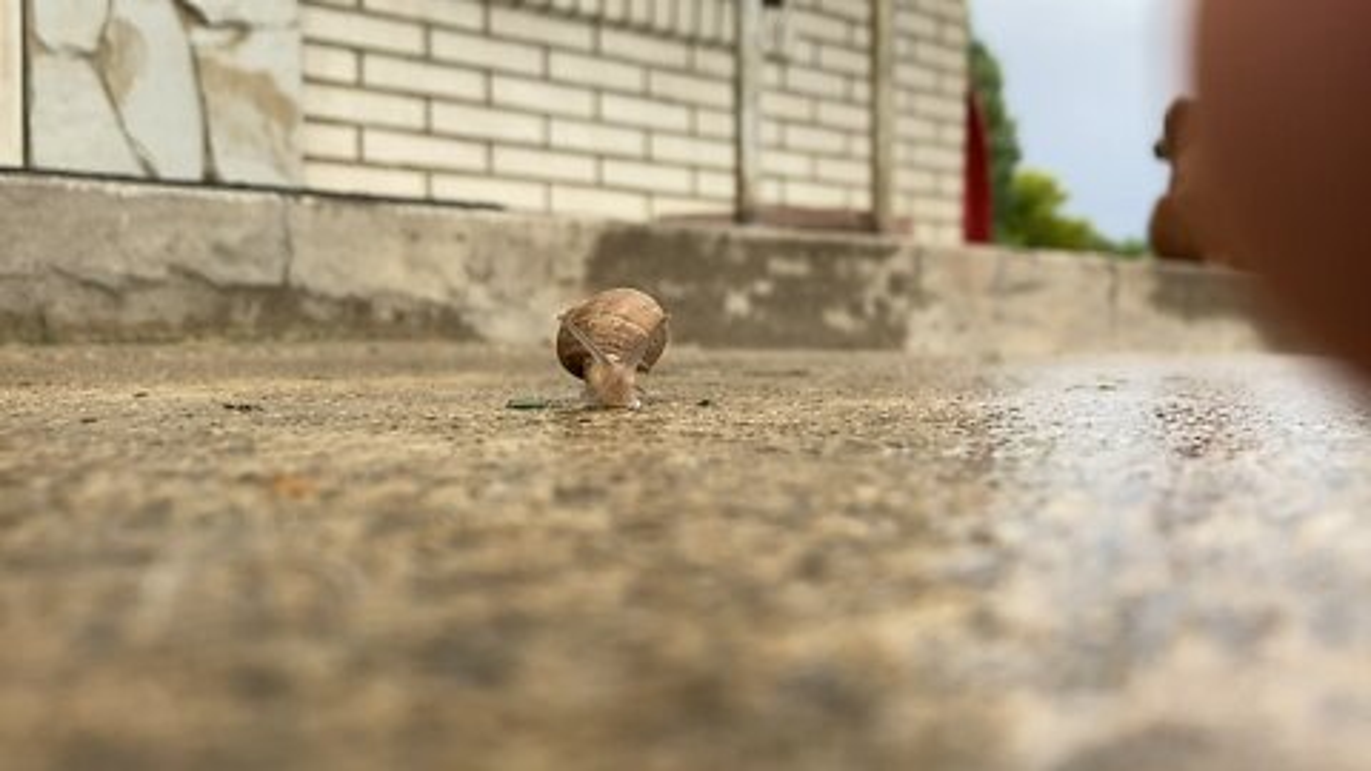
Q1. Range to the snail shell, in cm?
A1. 79.9 cm

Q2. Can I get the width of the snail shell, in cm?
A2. 3.6 cm

